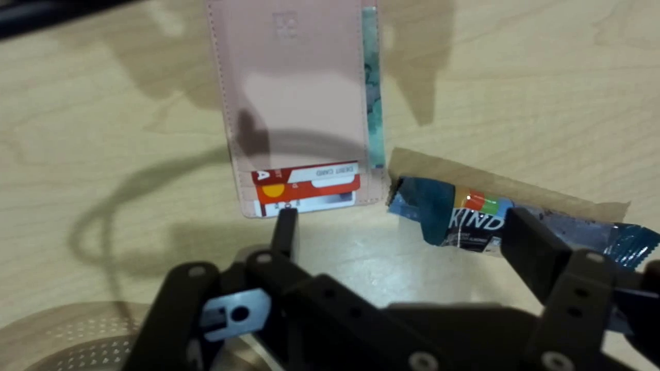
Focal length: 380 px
The distance from the camera to the point at 452,65 is 8 in.
From the viewpoint of this photo, the point at 534,135 is 9 in away.
Looking at the point at 463,324 and the point at 546,239, what sits nearer the lens is the point at 463,324.
The range from the camera to the point at 322,209 is 8 in.
